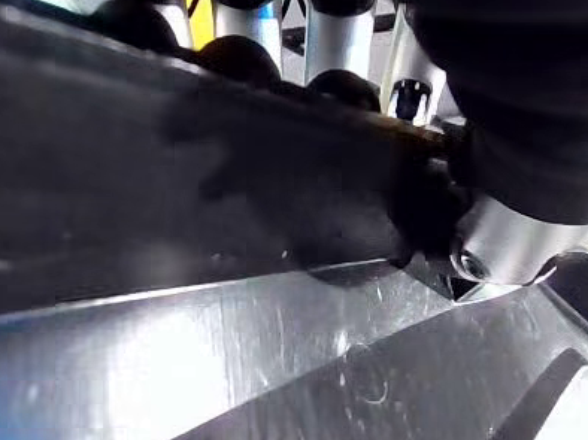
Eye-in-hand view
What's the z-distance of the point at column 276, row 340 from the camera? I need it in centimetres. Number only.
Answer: 10.2
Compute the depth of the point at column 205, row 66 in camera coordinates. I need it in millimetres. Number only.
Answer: 80
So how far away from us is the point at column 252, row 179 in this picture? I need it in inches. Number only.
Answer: 3.7
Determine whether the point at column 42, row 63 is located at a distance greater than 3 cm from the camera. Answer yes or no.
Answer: Yes.
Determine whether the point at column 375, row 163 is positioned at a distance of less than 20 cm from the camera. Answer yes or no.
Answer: Yes.
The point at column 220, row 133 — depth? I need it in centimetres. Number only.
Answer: 8.4
